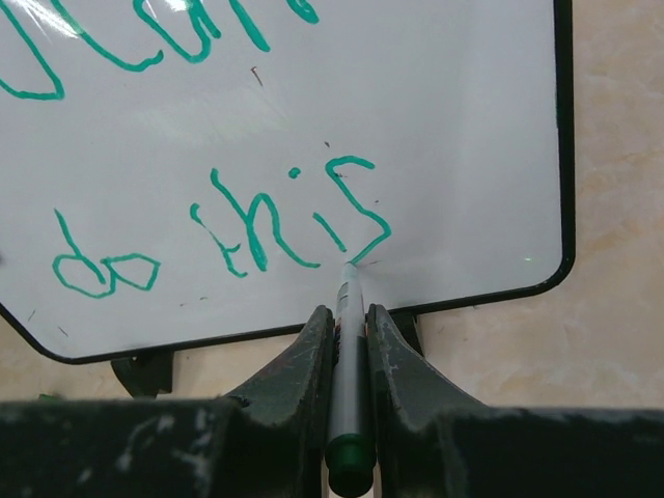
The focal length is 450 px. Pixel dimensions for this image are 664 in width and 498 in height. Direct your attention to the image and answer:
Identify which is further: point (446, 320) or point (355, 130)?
point (446, 320)

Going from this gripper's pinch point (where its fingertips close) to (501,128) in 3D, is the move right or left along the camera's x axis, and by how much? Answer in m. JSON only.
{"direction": "right", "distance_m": 0.055}

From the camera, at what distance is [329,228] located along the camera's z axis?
19.8 centimetres

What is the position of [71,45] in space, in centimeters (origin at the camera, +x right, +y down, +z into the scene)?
(-9.3, -7.3, 16.6)

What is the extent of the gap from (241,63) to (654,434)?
0.537 feet

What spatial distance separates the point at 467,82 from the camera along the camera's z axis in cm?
15.5

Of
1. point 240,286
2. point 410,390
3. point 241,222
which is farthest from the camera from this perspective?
point 240,286

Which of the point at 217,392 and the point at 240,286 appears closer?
the point at 240,286

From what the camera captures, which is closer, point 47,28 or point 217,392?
point 47,28

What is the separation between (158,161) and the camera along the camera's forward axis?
0.190 meters

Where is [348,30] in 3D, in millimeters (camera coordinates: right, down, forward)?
(6, -74, 151)

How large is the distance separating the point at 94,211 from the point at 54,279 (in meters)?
0.055

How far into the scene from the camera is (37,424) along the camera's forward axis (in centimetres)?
3.5

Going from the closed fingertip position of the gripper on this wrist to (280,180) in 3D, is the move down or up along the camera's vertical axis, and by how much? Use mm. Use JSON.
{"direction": "up", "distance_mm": 50}

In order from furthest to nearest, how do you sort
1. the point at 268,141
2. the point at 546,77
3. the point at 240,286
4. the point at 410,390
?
1. the point at 240,286
2. the point at 268,141
3. the point at 546,77
4. the point at 410,390

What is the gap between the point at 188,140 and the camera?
0.183 metres

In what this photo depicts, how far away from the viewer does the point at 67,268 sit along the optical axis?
0.233m

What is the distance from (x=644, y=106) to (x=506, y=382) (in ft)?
0.579

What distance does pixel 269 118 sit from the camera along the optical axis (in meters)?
0.174

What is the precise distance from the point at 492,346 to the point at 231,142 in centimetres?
16.0

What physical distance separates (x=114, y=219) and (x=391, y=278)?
12.9cm

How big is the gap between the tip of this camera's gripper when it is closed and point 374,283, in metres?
0.062

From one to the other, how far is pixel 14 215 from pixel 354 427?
0.675 ft

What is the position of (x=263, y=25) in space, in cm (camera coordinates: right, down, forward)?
(-2.3, -7.6, 15.4)

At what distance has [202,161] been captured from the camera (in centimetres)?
18.8

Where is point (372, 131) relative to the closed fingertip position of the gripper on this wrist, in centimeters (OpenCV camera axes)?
(0.8, -6.6, 2.2)

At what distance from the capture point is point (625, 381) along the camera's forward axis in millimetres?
203
